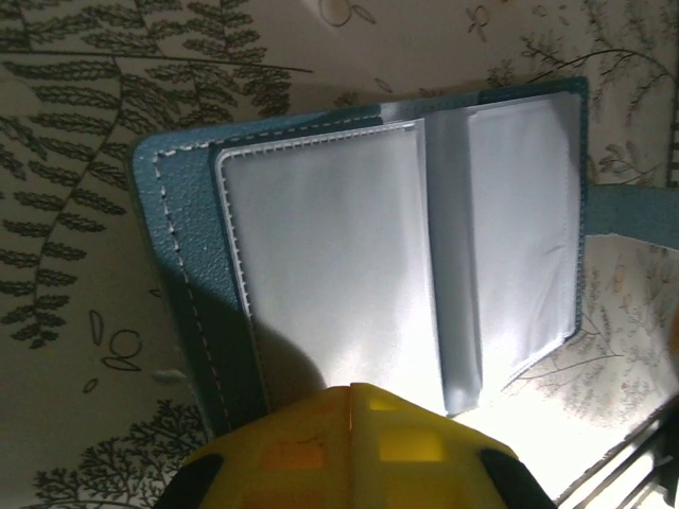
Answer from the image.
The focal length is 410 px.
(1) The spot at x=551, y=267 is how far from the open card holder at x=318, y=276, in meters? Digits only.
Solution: 0.096
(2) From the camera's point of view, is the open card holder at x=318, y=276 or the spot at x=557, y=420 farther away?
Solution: spot at x=557, y=420
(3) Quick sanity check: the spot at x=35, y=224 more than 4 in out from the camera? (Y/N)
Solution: N
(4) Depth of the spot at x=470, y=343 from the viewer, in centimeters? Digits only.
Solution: 12.7
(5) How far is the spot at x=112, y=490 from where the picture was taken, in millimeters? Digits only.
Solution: 86
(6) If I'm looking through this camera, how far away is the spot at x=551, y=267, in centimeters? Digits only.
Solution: 14.8
